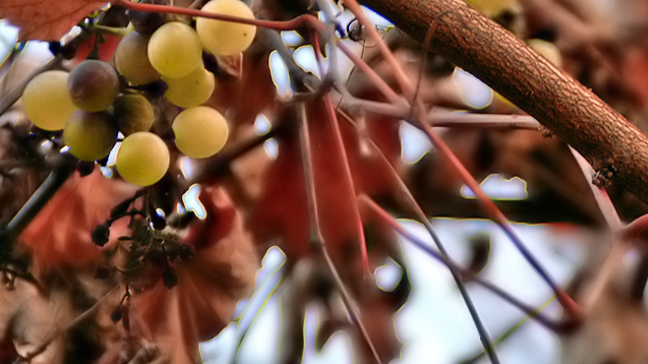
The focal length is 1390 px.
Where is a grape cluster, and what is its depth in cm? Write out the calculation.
Pixel: (140, 95)
Edge pixels: (62, 138), (255, 30)
Size in pixels = sqrt((255 - 62)^2 + (138 - 30)^2) = 221 px
Actual size: about 4.8 cm
Distance = focal length * actual size / size in pixels = 1390 * 4.8 / 221 = 30.2 cm
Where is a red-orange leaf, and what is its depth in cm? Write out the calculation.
Pixel: (327, 182)
Edge pixels: (265, 239), (388, 117)
Size in pixels = sqrt((388 - 265)^2 + (239 - 117)^2) = 173 px
Actual size: about 4.4 cm
Distance = focal length * actual size / size in pixels = 1390 * 4.4 / 173 = 35.4 cm
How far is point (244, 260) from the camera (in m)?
0.35
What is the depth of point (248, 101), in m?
0.34
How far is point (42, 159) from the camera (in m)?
0.33
